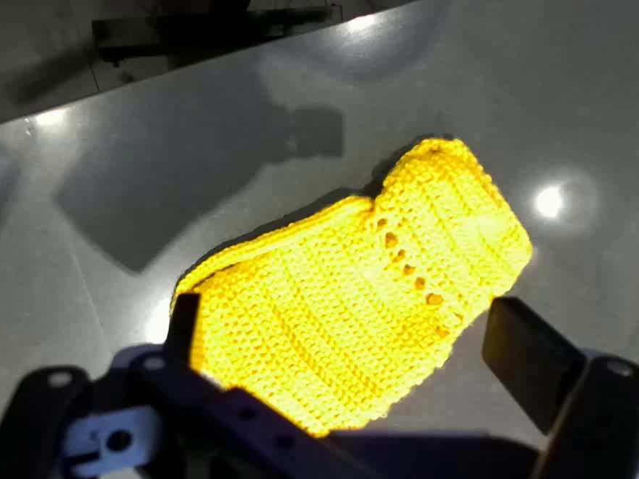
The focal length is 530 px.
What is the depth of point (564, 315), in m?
0.468
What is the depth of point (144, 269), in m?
0.420
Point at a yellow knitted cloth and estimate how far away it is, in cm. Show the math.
Pixel: (344, 298)
Opposite edges: (313, 216), (409, 390)
Size in pixels = √((409 − 313)² + (390 − 216)²) = 199 px
True size ≈ 16.2 cm
Depth = focal length × true size / size in pixels = 530 × 16.2 / 199 = 43.1 cm
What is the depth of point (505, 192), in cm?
45.2
